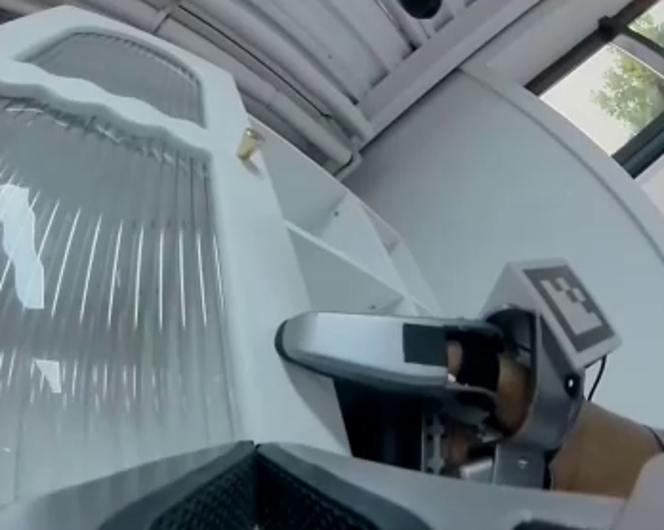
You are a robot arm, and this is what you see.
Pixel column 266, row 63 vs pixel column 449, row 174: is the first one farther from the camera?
No

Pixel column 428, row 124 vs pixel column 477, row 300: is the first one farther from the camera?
Yes

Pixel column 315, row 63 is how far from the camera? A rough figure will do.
About 143 cm

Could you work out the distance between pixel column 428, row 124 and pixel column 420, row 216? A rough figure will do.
About 55 cm

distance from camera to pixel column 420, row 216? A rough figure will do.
About 139 cm

